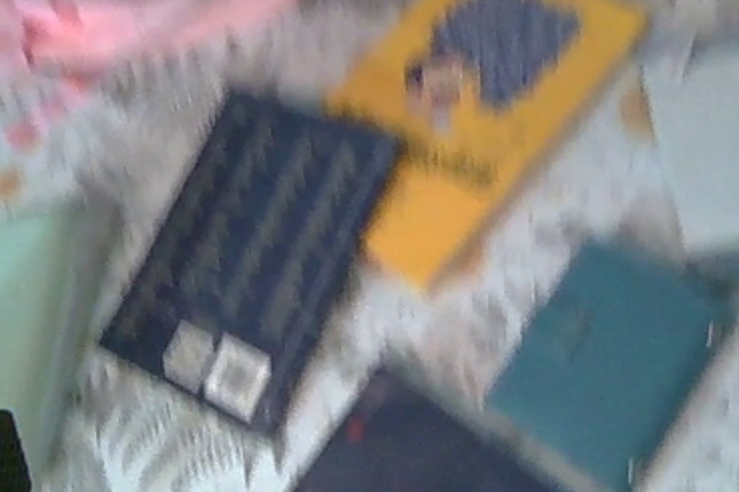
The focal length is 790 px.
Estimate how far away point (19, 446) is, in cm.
9.4
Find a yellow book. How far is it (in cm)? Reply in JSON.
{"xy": [509, 43], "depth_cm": 48.3}
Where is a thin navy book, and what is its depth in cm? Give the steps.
Location: (233, 294)
Edge pixels: (185, 392), (324, 115)
Span in the image = √((324 − 185)² + (392 − 115)²) = 310 px
Actual span ≈ 17.8 cm
Depth = focal length × actual span ÷ span in the image = 790 × 17.8 ÷ 310 = 45.4 cm
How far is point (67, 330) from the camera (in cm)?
47.4
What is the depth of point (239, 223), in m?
0.470
